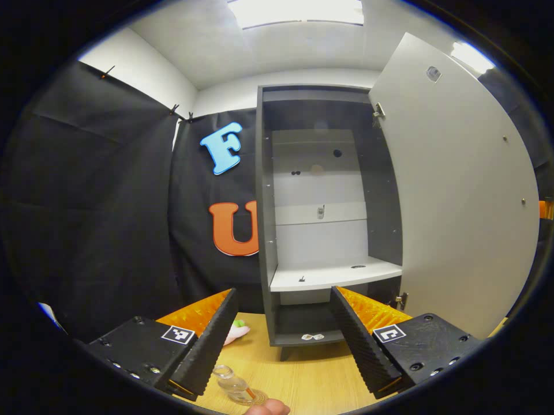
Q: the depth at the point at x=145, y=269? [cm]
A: 66 cm.
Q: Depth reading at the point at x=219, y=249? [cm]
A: 84 cm.
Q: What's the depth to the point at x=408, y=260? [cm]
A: 34 cm.
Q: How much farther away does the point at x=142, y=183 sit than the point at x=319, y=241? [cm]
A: 9 cm.
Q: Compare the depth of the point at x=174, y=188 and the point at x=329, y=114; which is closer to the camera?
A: The point at x=329, y=114.
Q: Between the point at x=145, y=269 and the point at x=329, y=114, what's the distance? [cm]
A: 106 cm.
